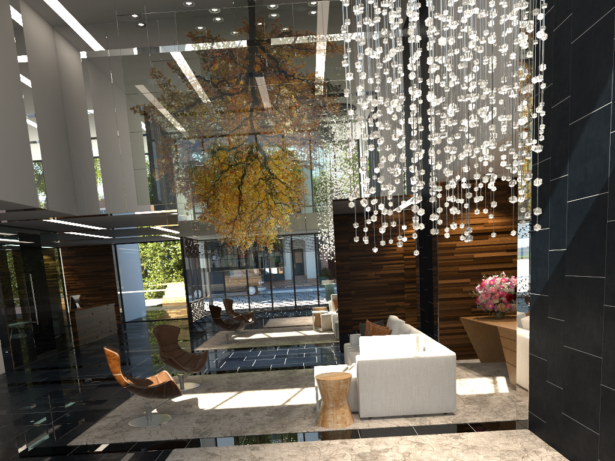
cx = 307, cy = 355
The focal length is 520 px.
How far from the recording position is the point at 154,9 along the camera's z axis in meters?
8.48

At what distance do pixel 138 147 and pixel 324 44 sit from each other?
3332 mm

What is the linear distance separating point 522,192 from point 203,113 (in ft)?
21.2

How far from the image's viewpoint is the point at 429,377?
17.8ft

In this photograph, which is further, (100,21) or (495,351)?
(100,21)

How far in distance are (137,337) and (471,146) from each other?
12.6 meters

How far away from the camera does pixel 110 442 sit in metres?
5.33

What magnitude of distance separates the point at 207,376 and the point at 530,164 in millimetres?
5550

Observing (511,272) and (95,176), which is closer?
(511,272)

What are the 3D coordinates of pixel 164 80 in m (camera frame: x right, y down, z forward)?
(-2.24, -4.30, 8.12)

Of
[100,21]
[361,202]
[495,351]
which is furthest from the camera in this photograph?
[100,21]

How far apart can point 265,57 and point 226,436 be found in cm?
612

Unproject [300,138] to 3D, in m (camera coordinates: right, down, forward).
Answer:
(-0.11, -3.44, 8.26)

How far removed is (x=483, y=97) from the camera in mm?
3182

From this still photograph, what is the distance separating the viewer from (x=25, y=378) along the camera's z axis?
30.1 feet

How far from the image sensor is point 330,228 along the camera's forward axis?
8.49 m

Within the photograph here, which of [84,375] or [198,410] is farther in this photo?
[84,375]

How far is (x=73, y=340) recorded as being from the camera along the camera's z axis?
13046 millimetres

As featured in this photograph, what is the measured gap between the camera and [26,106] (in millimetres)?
7825

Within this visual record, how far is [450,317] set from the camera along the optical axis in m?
8.25

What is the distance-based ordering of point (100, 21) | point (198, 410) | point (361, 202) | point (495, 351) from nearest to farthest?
point (361, 202) < point (198, 410) < point (495, 351) < point (100, 21)

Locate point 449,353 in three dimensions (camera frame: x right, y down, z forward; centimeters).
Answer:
(149, -1, 542)

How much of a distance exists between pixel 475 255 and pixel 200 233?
442 centimetres
